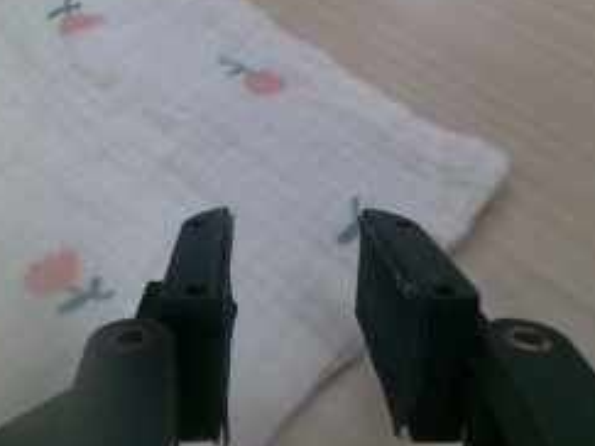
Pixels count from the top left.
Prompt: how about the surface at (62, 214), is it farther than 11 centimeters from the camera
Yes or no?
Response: Yes.

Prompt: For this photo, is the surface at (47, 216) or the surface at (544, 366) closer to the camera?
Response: Depth-wise, of the surface at (47, 216) and the surface at (544, 366), the nearer is the surface at (544, 366).

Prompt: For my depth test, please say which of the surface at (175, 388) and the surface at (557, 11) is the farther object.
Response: Of the surface at (175, 388) and the surface at (557, 11), the more remote from the camera is the surface at (557, 11).

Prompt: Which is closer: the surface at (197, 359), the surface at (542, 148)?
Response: For the surface at (197, 359) versus the surface at (542, 148), closer to the camera is the surface at (197, 359).

